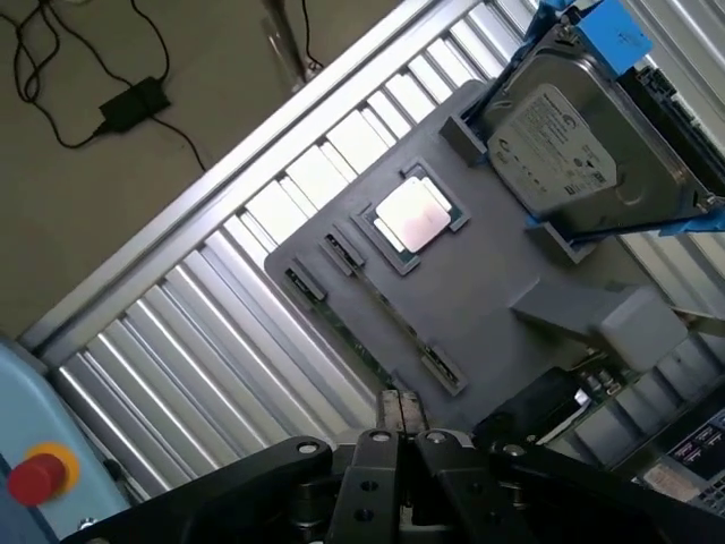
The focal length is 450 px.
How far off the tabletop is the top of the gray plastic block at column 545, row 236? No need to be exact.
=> 2 inches
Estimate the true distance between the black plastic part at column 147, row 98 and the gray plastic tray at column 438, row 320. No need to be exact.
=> 45 inches
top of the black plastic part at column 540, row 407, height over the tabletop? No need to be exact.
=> 3 inches
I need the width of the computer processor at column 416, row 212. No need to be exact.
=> 2 inches
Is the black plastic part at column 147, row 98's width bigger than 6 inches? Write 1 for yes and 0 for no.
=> 0
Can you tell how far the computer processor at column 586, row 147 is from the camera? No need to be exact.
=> 8 inches
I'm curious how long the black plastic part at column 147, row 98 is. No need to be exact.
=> 7 inches
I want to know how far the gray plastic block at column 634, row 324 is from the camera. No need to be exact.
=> 7 inches
